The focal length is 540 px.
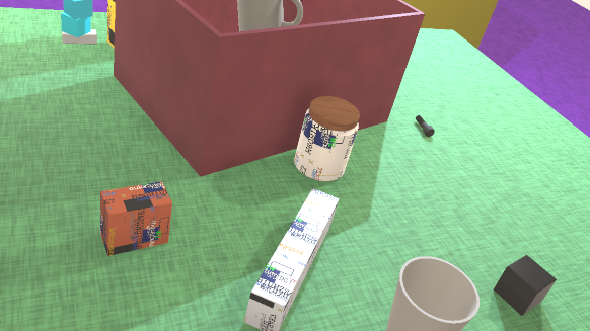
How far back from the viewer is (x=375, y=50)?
858mm

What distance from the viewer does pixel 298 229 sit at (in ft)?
2.171

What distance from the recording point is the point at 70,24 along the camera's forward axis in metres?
0.978

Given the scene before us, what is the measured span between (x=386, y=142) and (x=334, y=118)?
0.718ft

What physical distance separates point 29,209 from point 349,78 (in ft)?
1.596

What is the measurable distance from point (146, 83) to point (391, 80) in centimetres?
41.3

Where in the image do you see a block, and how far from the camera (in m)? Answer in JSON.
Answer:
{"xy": [75, 25], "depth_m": 0.975}

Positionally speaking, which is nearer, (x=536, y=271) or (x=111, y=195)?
(x=111, y=195)

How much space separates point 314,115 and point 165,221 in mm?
258

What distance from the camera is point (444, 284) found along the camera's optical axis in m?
0.608

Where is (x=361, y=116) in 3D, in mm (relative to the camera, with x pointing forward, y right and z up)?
(949, 118, 86)

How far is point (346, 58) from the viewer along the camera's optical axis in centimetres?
82.4

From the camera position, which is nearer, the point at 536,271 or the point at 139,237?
the point at 139,237

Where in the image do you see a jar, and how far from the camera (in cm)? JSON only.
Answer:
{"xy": [326, 138], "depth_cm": 77.4}

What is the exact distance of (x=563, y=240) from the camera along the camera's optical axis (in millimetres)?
832

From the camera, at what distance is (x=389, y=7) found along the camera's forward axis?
3.044 ft

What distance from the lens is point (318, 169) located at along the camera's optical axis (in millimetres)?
808

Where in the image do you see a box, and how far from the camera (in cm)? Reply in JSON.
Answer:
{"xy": [290, 263], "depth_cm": 61.6}

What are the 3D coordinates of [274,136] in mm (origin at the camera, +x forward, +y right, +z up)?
(830, -31, 46)
